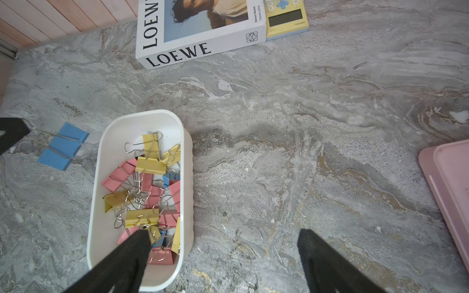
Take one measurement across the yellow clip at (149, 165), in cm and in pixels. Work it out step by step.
Real span ≈ 5.0 cm
Endpoints: (137, 163), (165, 168)
Apparent span = √((165 − 137)² + (168 − 163)²) = 28 px
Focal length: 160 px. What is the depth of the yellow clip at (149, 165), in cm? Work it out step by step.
Distance = focal length × real span / apparent span = 160 × 5.0 / 28 = 28.6 cm
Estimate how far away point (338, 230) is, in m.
0.24
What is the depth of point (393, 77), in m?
0.27
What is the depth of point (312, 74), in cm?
29.7
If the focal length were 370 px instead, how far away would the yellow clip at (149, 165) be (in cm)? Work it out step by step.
Distance = focal length × real span / apparent span = 370 × 5.0 / 28 = 66.1 cm
